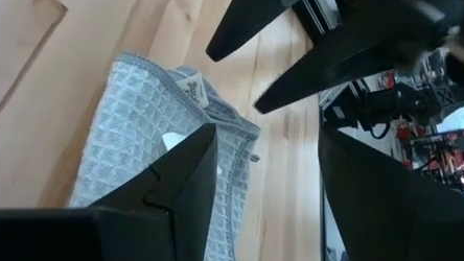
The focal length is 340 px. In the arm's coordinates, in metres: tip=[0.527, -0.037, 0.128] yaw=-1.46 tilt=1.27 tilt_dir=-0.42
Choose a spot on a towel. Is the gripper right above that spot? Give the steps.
Towel: at (136, 140)
Spot straight below the gripper: (102, 182)
Error right in the image ≈ 0.006 m
Error up in the image ≈ 0.020 m
Image right, in the arm's axes = (cos(yaw), sin(yaw)) = (cos(-1.46), sin(-1.46)) = (0.111, -0.994)
Image up, in the arm's axes = (-sin(yaw), cos(yaw)) = (0.994, 0.111)
Move = error right · image right + error up · image up = 0.006 · (0.111, -0.994) + 0.020 · (0.994, 0.111) = (0.021, -0.004) m
Goal = tip + move = (0.527, -0.037) + (0.021, -0.004) = (0.548, -0.041) m
Distance to move = √(0.021² + (-0.004)²) = 0.021 m
Lined up (within 0.02 m)? 0.021 ≥ 0.02, so no
